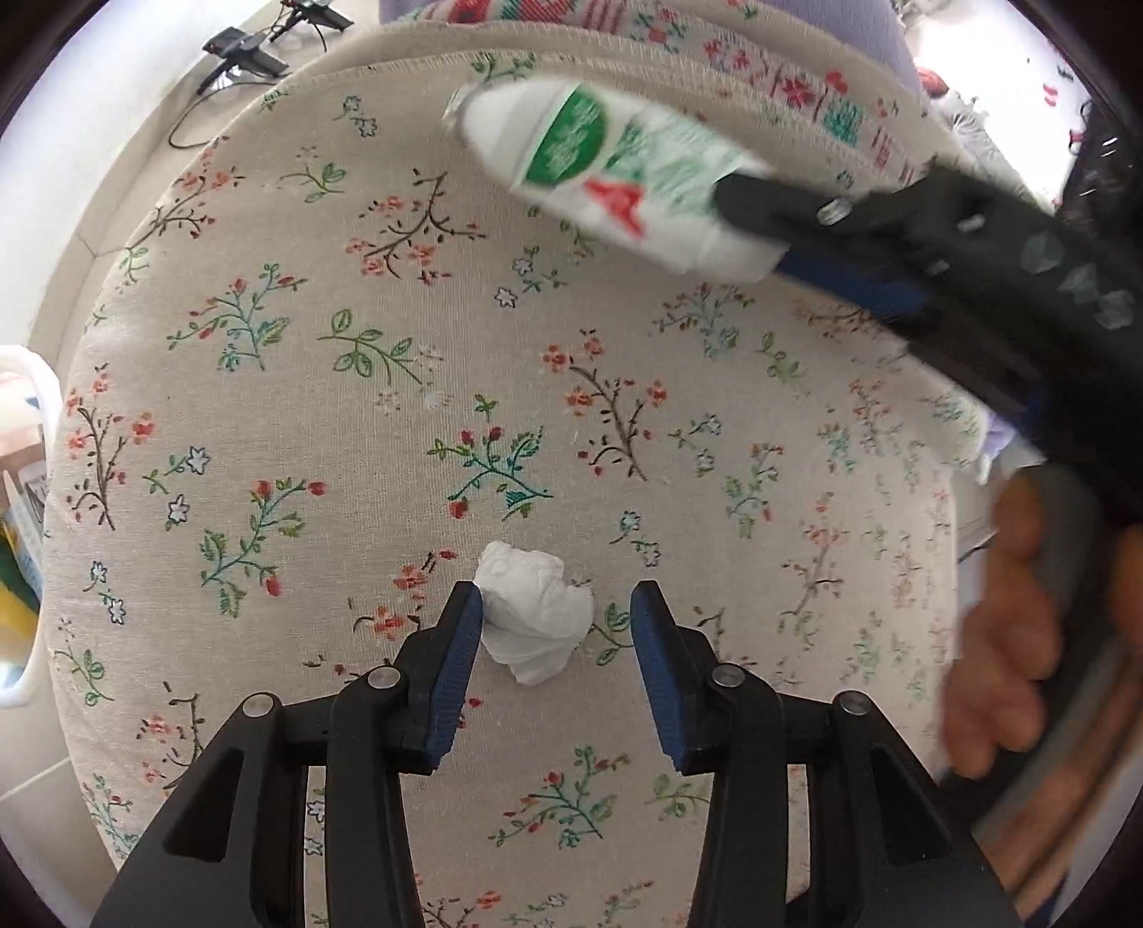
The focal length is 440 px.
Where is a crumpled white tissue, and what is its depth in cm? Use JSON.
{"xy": [536, 609], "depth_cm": 13.0}
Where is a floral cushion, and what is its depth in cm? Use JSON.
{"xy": [357, 400], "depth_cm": 13.6}
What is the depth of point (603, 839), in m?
0.135
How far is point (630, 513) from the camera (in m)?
0.165
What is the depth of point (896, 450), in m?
0.259
